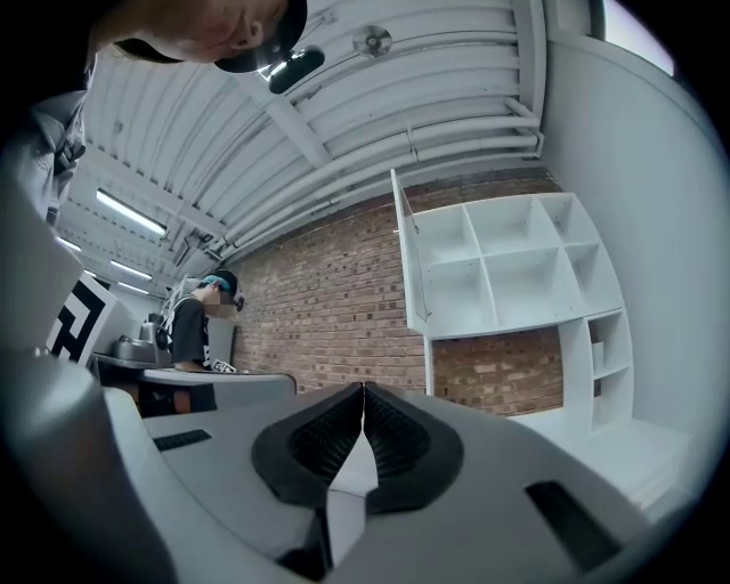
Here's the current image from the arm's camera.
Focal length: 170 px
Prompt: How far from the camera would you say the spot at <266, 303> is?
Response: Estimated at 1.68 m.

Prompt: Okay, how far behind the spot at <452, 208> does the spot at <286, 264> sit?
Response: 0.93 m more distance.

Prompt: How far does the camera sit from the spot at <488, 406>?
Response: Looks like 0.72 m.

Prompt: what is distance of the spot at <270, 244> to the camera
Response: 2.01 m from the camera.

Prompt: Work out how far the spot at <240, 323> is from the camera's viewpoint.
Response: About 1.83 m from the camera.

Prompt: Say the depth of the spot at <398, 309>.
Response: That's 1.09 m.

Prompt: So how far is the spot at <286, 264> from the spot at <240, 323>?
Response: Around 0.98 m.

